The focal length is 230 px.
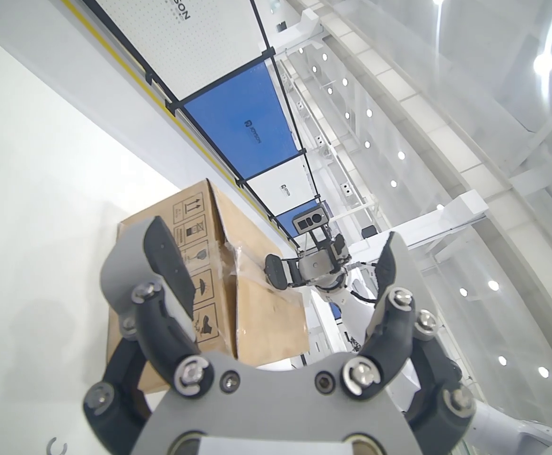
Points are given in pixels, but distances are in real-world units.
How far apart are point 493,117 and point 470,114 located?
1.512ft

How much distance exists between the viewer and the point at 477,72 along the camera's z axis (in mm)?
3685

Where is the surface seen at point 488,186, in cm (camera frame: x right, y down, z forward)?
(424.7, -81.2, 425.0)

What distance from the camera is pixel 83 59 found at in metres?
1.289

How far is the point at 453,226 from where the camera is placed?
4.430m

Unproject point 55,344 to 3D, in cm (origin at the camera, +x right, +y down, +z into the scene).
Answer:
(-22.1, 11.8, 21.2)

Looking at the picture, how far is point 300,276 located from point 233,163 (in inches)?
113.13

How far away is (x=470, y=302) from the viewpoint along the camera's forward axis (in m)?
5.365

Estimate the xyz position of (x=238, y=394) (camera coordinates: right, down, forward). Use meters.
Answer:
(-0.010, 0.042, 0.056)

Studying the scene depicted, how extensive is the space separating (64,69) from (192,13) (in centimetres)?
106.3

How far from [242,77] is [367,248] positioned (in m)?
4.874

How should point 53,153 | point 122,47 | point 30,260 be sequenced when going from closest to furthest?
point 30,260 < point 53,153 < point 122,47

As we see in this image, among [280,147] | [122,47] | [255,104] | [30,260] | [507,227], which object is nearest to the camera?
[30,260]

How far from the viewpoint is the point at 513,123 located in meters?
3.560

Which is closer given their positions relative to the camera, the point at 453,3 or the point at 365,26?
the point at 453,3

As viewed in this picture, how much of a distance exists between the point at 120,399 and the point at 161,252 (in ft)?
0.160

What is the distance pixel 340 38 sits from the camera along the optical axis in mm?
5739

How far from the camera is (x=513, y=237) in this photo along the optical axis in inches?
153.05

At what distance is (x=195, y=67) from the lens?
1958 millimetres

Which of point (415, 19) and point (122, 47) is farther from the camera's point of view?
point (415, 19)

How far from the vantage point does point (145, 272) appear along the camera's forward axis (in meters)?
0.076

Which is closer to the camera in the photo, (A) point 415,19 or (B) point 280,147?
(B) point 280,147
